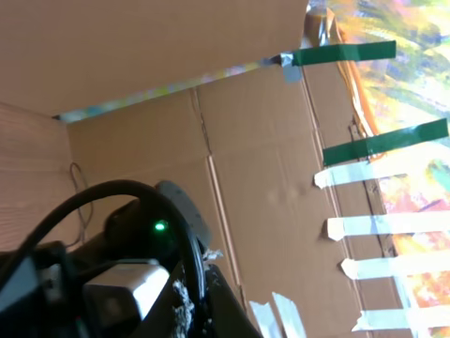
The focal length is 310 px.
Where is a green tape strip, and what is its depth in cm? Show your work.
Location: (403, 137)
Endpoints: (324, 157), (448, 126)
Size in the image = sqrt((448 - 324)^2 + (157 - 126)^2) = 128 px
Actual size ≈ 31.7 cm
Distance from the camera = focal length * actual size / size in the image = 310 * 31.7 / 128 = 76.8 cm
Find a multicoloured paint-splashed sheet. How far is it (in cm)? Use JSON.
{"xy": [439, 83], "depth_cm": 78.7}
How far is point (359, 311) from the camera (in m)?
0.80
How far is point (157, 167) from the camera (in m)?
0.93
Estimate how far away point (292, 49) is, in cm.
81.4
